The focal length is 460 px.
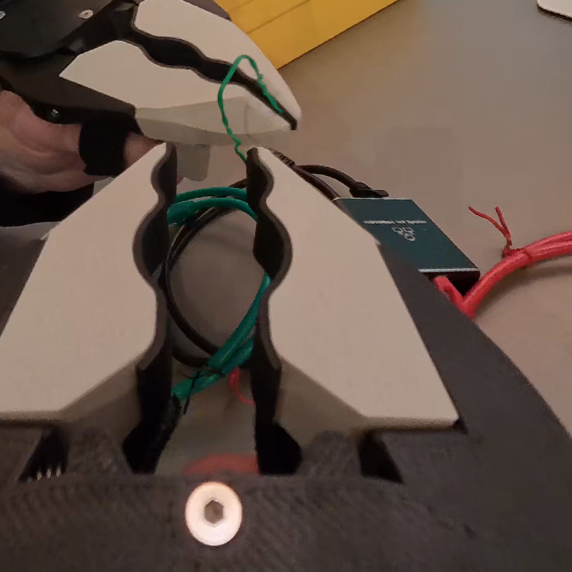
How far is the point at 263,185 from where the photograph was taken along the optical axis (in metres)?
0.116

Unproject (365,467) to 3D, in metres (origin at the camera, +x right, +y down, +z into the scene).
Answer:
(0.010, 0.024, 0.073)

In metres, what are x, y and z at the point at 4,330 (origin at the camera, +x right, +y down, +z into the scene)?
(-0.046, 0.007, 0.071)

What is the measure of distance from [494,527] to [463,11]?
474mm

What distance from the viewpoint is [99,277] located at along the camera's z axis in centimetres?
8.2

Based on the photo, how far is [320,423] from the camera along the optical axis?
7.5 cm

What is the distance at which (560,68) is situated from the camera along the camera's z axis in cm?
33.4

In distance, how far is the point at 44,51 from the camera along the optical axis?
6.29 inches

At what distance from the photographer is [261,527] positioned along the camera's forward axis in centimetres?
5.5

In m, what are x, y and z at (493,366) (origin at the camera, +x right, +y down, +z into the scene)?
(0.030, 0.011, 0.080)

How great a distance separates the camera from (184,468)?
0.224 meters

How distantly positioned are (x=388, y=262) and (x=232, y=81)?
0.106m

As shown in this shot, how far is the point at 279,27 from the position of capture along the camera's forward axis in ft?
1.322

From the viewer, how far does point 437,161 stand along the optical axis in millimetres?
307
